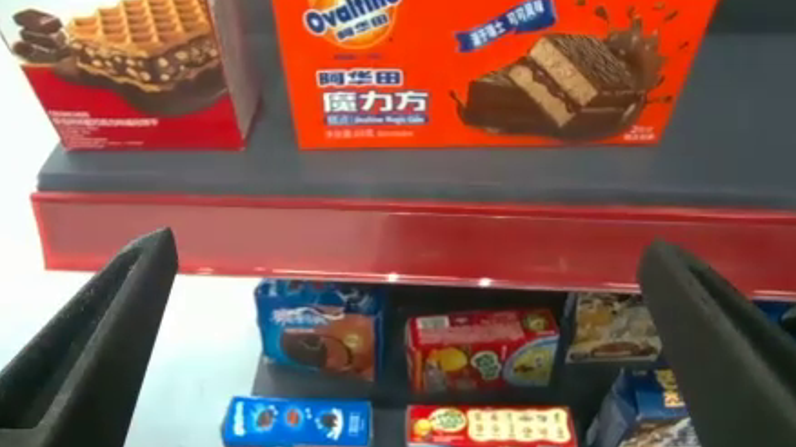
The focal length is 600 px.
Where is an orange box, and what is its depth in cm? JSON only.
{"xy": [455, 48], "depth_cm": 22.8}
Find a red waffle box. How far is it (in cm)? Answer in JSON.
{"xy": [119, 28], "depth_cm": 21.9}
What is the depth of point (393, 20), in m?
0.223
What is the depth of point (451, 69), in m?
0.235
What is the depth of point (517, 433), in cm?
47.6
